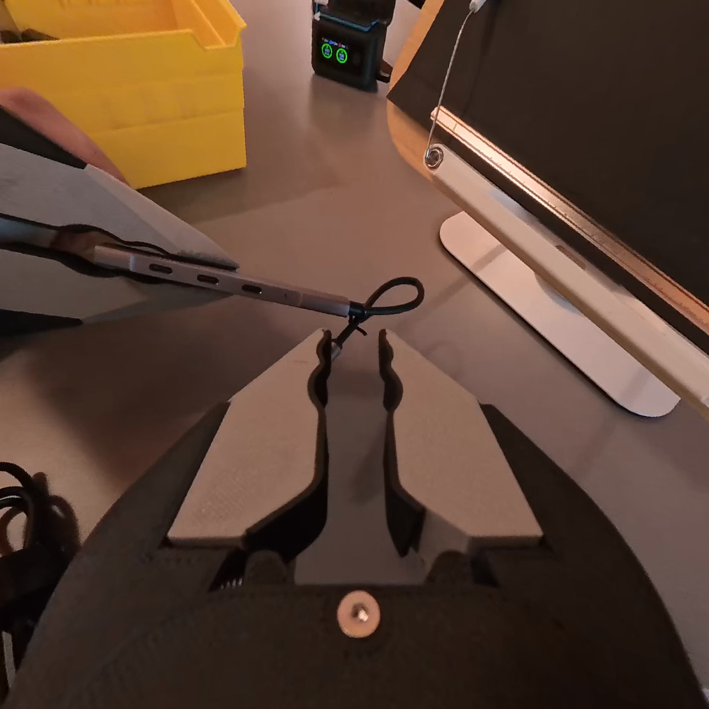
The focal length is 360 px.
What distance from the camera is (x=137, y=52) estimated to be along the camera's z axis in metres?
0.228

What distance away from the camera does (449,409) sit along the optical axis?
0.092 metres

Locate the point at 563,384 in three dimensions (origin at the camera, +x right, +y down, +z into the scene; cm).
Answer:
(15.1, 2.2, 25.7)

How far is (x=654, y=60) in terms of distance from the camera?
16.5 centimetres

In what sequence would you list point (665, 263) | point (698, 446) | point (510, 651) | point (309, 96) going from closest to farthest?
point (510, 651) < point (665, 263) < point (698, 446) < point (309, 96)

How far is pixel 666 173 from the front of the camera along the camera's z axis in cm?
16.8

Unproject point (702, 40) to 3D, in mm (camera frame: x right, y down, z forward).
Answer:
(147, -132, 156)

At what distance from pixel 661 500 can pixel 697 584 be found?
0.045 m

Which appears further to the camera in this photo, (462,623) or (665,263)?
(665,263)

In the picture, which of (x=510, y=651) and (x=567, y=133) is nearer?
(x=510, y=651)

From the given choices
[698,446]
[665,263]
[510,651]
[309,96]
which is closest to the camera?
[510,651]

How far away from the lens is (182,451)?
7.9 centimetres

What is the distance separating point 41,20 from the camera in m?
0.334

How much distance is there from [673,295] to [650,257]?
0.021 meters

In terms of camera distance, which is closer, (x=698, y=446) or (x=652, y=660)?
(x=652, y=660)

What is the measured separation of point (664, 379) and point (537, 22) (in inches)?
7.55

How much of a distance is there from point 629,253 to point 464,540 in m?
0.185

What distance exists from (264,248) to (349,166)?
136 mm

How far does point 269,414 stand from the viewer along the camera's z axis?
0.090 meters

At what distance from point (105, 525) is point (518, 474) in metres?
0.080

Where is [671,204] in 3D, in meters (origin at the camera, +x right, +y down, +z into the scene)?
(0.147, -0.069, 0.168)

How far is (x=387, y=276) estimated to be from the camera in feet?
0.952

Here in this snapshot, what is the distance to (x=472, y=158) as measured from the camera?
0.711 feet
